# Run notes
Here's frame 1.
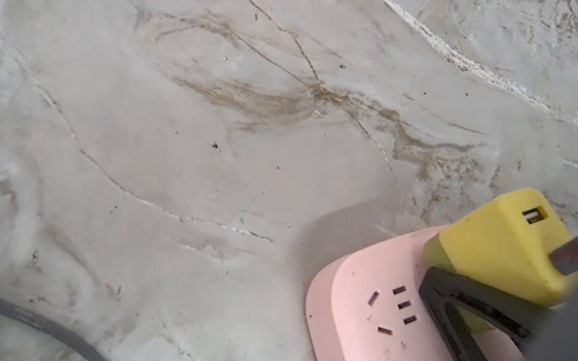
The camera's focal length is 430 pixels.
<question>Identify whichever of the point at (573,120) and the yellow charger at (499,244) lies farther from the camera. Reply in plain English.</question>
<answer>The point at (573,120) is more distant.</answer>
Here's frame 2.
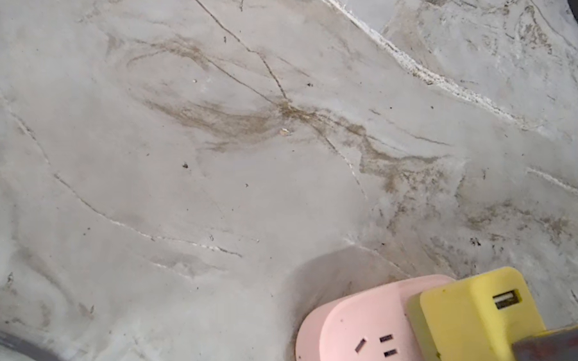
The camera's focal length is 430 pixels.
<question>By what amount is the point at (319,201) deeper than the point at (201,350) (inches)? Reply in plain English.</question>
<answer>Roughly 2.2 inches.</answer>
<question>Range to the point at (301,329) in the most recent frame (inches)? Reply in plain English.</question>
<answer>Looks like 8.3 inches.</answer>
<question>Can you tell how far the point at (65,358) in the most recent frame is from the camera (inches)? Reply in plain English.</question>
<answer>Approximately 6.8 inches.</answer>
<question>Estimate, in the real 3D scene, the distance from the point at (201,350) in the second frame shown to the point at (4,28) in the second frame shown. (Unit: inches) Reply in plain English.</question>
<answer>About 7.3 inches.</answer>
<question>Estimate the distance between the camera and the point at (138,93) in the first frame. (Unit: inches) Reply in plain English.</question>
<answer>Depth: 8.4 inches.</answer>
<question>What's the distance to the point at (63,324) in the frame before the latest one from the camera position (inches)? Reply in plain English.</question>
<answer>Maybe 6.5 inches.</answer>
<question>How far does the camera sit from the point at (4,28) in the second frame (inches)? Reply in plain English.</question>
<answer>Depth: 8.4 inches.</answer>
